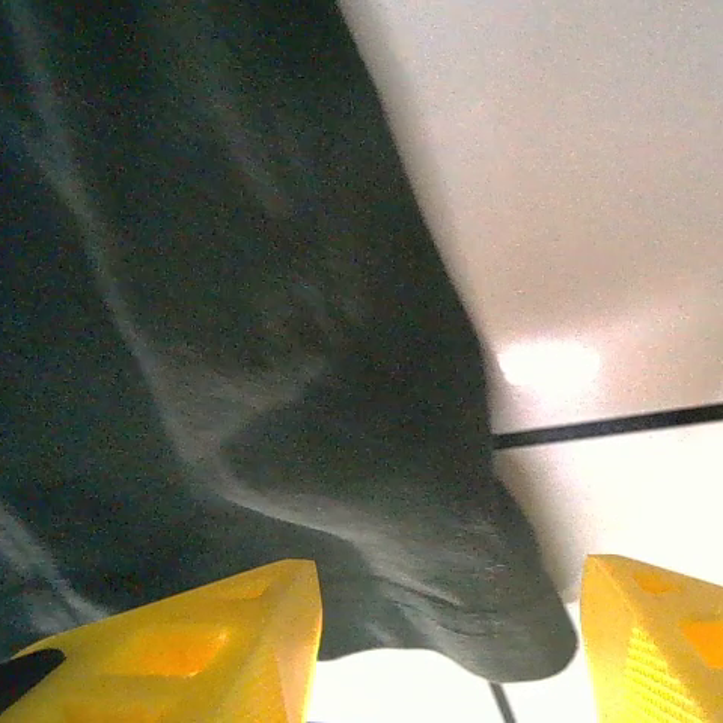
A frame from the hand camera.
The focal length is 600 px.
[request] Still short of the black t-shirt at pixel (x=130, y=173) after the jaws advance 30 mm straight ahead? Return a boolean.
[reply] True
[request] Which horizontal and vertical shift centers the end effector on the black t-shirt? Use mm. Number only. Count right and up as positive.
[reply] [-61, +55]
